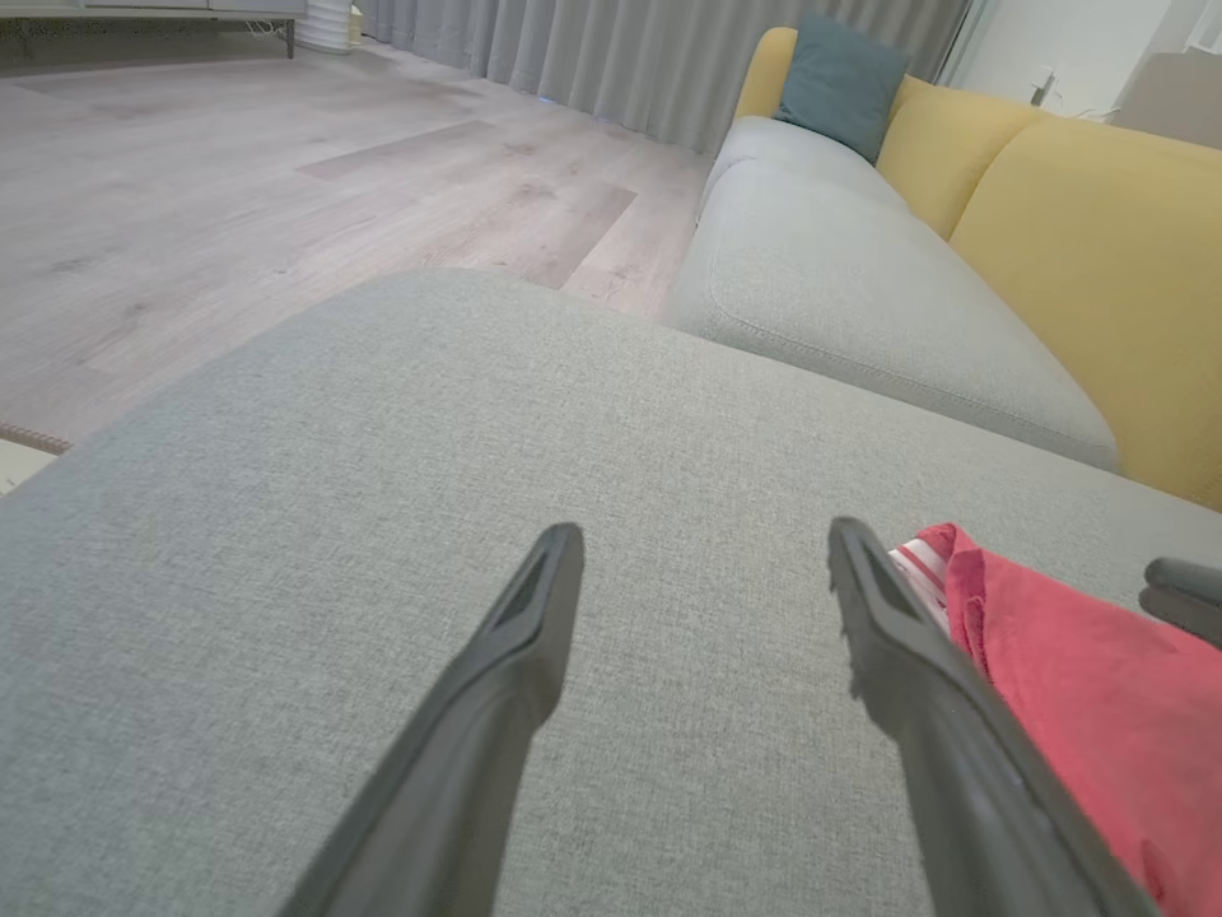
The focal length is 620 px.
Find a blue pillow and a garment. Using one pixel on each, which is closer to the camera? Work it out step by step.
Blue pillow: pixel (847, 71), depth ≈ 241.1 cm
Garment: pixel (1208, 768), depth ≈ 22.6 cm
Compare the depths: 22.6 < 241.1
Closer to the camera: garment
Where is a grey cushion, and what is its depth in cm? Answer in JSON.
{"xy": [178, 628], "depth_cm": 19.7}
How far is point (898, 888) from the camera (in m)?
0.202
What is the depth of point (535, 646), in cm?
8.0
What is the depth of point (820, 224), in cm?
99.1
